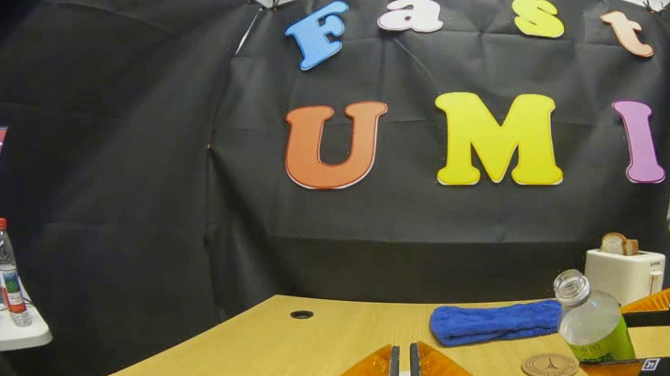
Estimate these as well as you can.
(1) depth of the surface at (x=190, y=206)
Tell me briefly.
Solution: Its depth is about 34.2 inches.
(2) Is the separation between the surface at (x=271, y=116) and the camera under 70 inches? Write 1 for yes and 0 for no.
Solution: 1
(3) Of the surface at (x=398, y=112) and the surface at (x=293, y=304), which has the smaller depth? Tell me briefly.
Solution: The surface at (x=293, y=304) is in front.
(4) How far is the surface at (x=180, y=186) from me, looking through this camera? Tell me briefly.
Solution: The camera is 33.6 inches from the surface at (x=180, y=186).
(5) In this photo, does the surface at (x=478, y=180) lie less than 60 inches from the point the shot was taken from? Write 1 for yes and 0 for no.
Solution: 1
